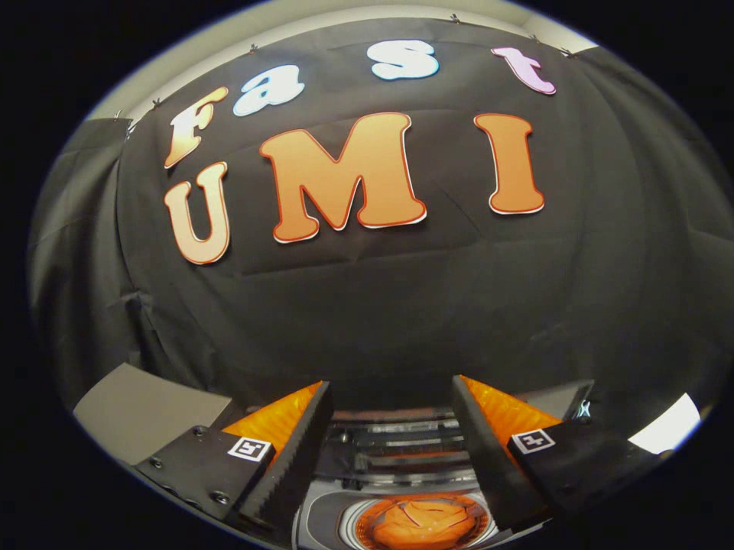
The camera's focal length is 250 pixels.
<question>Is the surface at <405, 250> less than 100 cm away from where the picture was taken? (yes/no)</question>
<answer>yes</answer>
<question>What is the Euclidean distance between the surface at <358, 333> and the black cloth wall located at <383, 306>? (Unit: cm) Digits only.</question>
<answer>10.9</answer>
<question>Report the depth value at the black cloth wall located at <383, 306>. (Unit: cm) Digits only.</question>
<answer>59.4</answer>
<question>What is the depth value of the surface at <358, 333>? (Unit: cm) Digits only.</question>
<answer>62.3</answer>
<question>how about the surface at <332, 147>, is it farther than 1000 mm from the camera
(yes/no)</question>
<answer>no</answer>
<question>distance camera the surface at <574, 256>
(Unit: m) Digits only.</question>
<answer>0.491</answer>
